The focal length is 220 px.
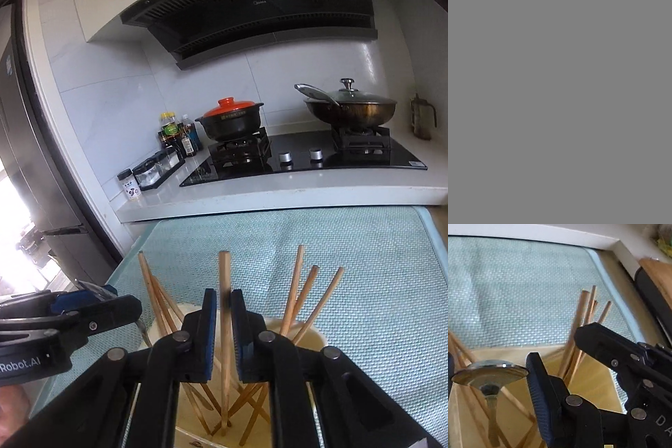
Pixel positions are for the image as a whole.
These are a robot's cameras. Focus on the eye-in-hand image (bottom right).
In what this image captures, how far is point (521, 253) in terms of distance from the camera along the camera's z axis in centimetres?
46.6

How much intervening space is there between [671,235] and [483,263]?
2.377 feet

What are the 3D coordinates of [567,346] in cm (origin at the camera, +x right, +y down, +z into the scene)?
(0.8, 1.1, 23.2)

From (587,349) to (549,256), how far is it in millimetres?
402

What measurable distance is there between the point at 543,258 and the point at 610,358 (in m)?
0.40

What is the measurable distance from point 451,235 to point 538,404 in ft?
1.49

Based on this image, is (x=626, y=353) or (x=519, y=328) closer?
(x=626, y=353)

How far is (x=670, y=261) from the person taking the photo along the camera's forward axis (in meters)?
0.76

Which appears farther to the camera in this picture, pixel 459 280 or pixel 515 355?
pixel 459 280

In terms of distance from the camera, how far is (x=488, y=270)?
40.3cm

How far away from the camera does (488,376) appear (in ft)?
0.36

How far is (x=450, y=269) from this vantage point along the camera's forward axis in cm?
36.3

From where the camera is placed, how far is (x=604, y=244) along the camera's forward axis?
24.72 inches

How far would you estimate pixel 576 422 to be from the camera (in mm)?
77

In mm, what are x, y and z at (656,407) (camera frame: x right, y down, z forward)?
(53, 38, 105)

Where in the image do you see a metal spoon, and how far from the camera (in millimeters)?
[491,374], 110 millimeters

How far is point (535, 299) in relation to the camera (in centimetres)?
42.4

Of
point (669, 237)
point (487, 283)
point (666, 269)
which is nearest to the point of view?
point (487, 283)
